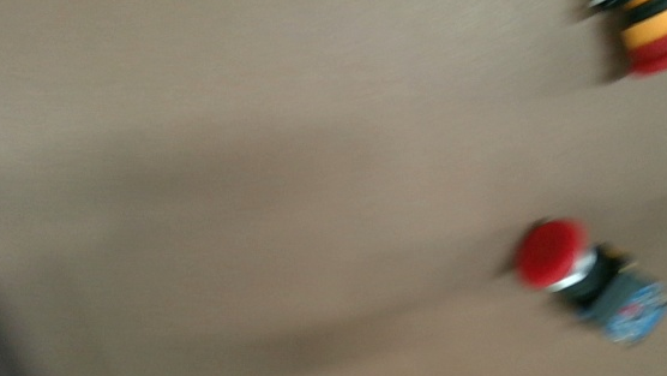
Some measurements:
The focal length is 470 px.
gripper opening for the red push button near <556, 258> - 4.0 cm
